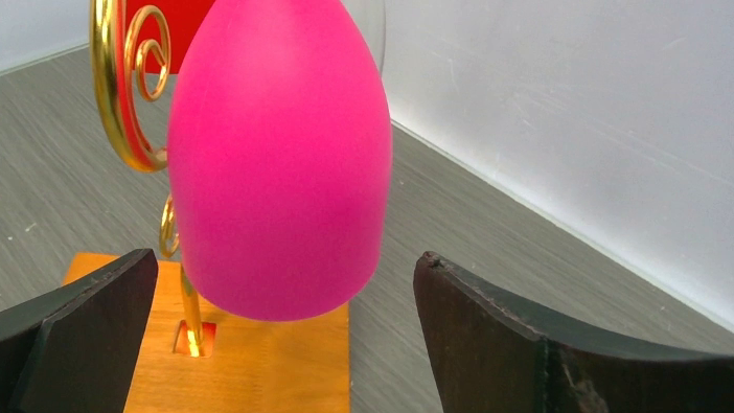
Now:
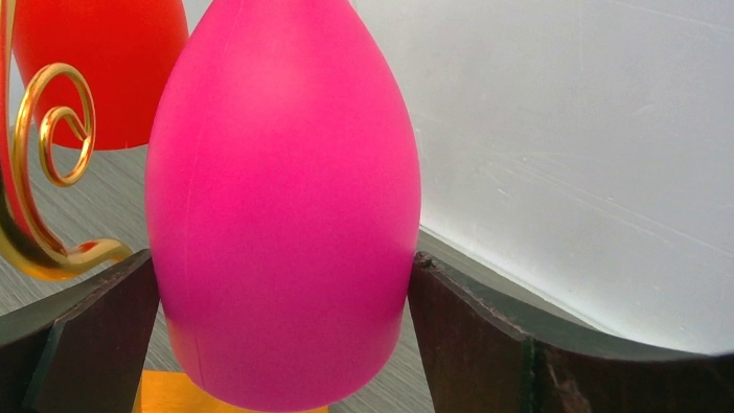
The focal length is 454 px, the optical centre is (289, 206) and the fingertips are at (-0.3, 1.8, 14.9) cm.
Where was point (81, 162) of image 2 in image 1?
[160, 83]
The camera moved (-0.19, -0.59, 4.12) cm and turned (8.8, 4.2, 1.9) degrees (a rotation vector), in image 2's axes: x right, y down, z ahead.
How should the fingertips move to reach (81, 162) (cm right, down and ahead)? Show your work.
Same point in image 1: (160, 83)
Lens distortion: small
Without the rotation = (160, 83) rotated by (-8.8, -4.2, -1.9) degrees = (125, 158)
Shift in x = 125 - 81 = 44 px
Pixels from centre = 125 - 289 = -164 px
Depth = (focal length * move right - pixels from centre * move ahead) / shift = (454 * (-0.19) - (-164) * 4.12) / 44 = (-86.26 - (-675.68)) / 44 = 589.42 / 44 = 13.4 cm
Right of the camera = (x - centre x) * depth / focal length = (81 - 289) * 13.4 / 454 = -6.1 cm
Down from the camera = (y - centre y) * depth / focal length = (162 - 206) * 13.4 / 454 = -1.3 cm
From the fingertips = (right, down, depth) - fingertips = (-6.1, -1.3, 13.4) - (-0.3, 1.8, 14.9) = (-5.8, -3.1, -1.5) cm
Between the fingers? no
